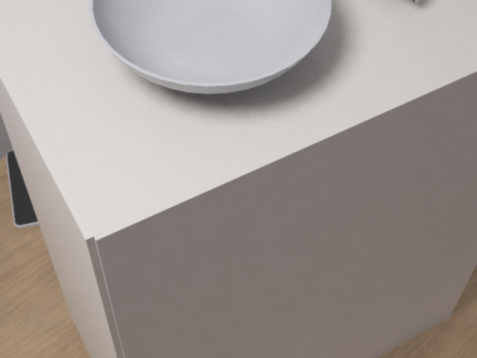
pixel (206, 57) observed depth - 24.9 inches.
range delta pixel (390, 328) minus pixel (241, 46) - 15.6 inches.
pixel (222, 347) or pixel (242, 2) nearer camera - Pixel (242, 2).
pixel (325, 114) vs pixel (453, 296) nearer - Pixel (325, 114).
